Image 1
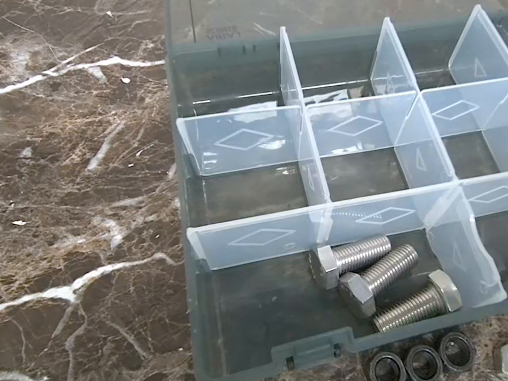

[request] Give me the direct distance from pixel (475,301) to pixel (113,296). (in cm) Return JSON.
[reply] {"estimate_cm": 20.9}
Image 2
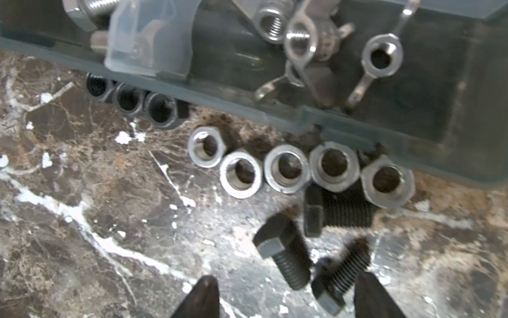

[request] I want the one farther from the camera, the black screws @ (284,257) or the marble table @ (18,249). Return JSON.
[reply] {"estimate": "marble table"}
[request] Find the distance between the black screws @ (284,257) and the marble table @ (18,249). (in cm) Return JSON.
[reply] {"estimate_cm": 20.0}
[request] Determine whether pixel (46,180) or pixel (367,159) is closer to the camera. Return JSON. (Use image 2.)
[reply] {"estimate": "pixel (367,159)"}
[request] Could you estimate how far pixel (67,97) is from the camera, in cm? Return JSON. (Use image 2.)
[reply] {"estimate_cm": 19.8}
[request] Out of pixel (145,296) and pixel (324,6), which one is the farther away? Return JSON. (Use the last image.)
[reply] {"estimate": "pixel (145,296)"}
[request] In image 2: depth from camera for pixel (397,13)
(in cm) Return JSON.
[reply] {"estimate_cm": 12.5}
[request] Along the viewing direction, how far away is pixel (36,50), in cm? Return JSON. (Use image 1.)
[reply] {"estimate_cm": 34.4}
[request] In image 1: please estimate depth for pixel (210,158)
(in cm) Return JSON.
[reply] {"estimate_cm": 26.1}
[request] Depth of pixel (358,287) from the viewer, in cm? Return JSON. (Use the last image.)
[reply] {"estimate_cm": 9.1}
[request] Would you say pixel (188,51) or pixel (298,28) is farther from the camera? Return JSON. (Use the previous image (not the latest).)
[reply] {"estimate": "pixel (298,28)"}
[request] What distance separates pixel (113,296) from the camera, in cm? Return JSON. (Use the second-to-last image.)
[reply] {"estimate_cm": 24.5}
